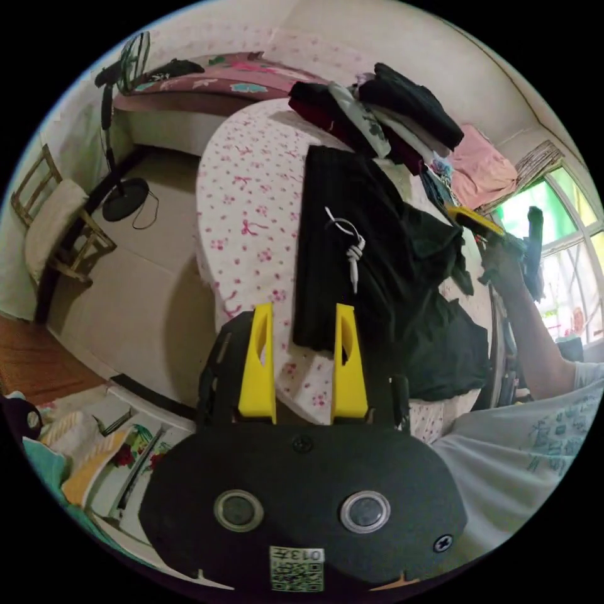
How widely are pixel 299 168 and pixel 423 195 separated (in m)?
0.560

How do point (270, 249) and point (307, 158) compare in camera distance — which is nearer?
point (270, 249)

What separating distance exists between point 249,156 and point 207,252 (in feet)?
0.720

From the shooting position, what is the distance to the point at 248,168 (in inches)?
9.71

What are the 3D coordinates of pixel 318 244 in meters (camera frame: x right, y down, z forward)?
(0.019, -0.091, 0.250)

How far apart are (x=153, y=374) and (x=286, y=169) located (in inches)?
46.98

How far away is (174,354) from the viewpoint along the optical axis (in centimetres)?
84.9

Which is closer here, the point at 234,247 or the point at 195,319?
the point at 234,247

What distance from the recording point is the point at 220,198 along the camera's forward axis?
218 millimetres

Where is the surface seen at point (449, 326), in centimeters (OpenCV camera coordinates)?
(37.9, 5.2, 37.5)

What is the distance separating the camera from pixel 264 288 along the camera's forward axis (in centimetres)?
22.0

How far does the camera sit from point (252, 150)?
260mm

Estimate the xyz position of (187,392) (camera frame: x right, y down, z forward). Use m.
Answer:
(-0.701, 0.507, 0.836)

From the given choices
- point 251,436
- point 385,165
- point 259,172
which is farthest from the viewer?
point 385,165

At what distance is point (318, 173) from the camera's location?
29.1cm

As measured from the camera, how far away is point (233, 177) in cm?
23.3

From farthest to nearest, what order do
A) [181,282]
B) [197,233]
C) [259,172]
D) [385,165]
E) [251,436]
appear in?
[181,282] → [385,165] → [259,172] → [197,233] → [251,436]

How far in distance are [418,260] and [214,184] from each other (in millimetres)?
409

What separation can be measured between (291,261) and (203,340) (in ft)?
3.112

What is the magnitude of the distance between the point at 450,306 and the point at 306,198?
451 mm

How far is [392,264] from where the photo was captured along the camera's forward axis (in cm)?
29.3

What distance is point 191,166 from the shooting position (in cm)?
102.9

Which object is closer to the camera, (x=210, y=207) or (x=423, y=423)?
(x=210, y=207)
